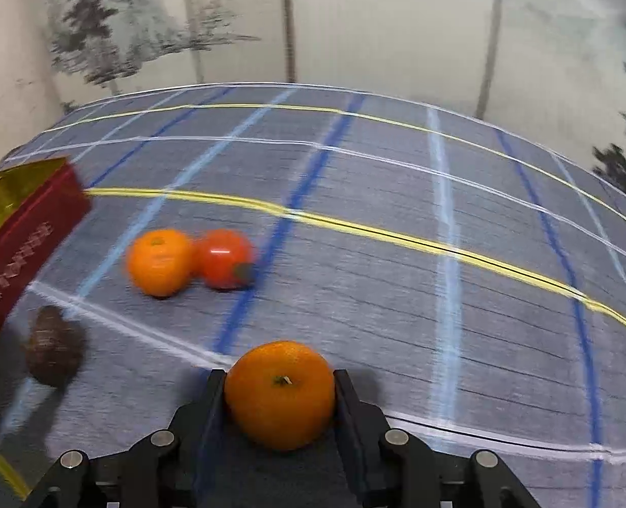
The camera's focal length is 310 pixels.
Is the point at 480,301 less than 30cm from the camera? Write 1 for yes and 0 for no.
1
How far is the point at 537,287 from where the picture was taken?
Roughly 16.7cm
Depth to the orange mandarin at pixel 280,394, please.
Roughly 8.8cm
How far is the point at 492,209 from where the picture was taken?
Roughly 22.4cm
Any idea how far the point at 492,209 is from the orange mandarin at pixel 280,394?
Roughly 22.3cm
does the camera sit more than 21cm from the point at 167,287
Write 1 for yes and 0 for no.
0
